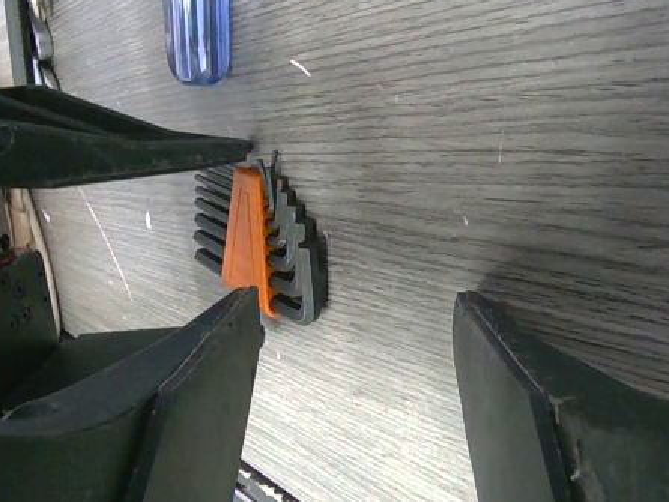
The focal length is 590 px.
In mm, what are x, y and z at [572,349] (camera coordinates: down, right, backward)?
(22, 53, -130)

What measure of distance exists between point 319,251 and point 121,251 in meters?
0.19

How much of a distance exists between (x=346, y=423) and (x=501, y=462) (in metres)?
0.12

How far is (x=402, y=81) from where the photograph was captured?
0.476ft

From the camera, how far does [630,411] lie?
0.07 m

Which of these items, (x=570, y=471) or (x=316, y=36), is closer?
(x=570, y=471)

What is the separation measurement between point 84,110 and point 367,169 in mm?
103

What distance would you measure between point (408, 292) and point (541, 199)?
0.05m

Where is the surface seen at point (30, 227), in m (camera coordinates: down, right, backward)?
(-0.018, -0.232, -0.460)

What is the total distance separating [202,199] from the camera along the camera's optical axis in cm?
24.1

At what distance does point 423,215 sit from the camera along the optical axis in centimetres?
15.3

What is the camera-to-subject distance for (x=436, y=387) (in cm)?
16.8

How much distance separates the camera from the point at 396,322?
0.17 meters

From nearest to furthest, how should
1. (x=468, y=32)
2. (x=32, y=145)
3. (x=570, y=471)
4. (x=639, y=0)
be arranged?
1. (x=570, y=471)
2. (x=639, y=0)
3. (x=468, y=32)
4. (x=32, y=145)

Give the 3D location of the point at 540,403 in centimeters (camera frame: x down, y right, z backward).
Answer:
(2.0, 2.7, -7.6)

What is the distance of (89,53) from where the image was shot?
29.3 centimetres

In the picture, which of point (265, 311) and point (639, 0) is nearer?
point (639, 0)

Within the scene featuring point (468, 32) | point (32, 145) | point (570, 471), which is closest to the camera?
point (570, 471)

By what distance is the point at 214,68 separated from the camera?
19.4 centimetres

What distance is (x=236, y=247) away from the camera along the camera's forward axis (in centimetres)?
21.7

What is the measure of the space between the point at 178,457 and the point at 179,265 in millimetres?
203

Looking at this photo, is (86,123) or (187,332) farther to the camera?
(86,123)
